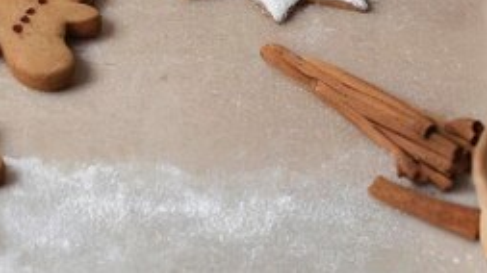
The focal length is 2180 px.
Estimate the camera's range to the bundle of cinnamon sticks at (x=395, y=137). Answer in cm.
105.7 cm
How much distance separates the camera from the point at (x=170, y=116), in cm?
107.6 cm
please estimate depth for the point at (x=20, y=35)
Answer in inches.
43.3 in
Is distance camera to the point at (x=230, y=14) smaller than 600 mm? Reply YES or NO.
NO
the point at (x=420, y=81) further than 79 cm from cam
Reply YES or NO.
YES
